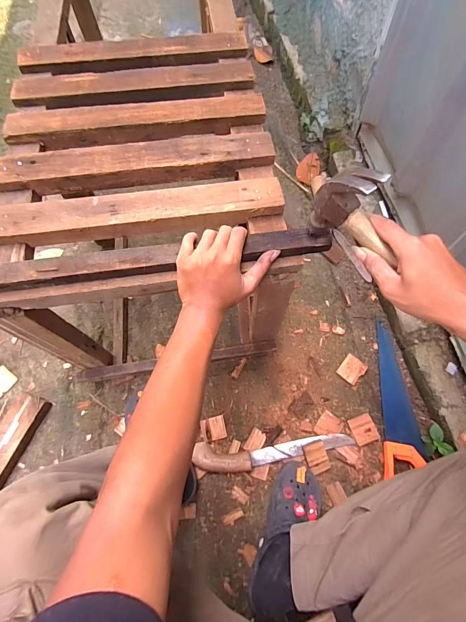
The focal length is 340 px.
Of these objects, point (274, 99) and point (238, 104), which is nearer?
point (238, 104)

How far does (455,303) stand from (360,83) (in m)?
0.902

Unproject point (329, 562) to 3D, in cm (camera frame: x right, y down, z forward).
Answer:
(15.5, 39.6, 57.0)

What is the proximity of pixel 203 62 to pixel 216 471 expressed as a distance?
0.858m

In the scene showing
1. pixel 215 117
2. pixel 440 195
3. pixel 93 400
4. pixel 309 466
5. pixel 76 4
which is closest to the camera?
pixel 215 117

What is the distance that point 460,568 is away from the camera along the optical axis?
0.440 metres

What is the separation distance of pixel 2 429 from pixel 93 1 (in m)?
1.863

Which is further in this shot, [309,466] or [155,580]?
[309,466]

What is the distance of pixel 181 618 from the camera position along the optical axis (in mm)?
366

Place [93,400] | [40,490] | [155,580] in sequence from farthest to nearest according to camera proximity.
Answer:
[93,400]
[40,490]
[155,580]

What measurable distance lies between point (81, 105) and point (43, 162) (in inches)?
6.04

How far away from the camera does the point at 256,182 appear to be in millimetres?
533

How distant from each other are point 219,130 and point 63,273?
1.254ft

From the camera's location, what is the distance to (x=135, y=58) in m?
0.667

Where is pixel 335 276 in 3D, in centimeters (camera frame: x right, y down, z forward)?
(29.2, -10.3, 95.8)

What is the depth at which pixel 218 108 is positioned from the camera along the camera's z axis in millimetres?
600

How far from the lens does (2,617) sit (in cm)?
27.2

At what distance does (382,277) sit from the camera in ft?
1.199

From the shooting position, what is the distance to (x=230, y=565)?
2.339 feet

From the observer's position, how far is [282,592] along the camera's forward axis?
1.971ft

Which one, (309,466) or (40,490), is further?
(309,466)

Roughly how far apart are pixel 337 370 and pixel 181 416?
61.5cm

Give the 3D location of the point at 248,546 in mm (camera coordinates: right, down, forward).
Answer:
(33, 468, 724)
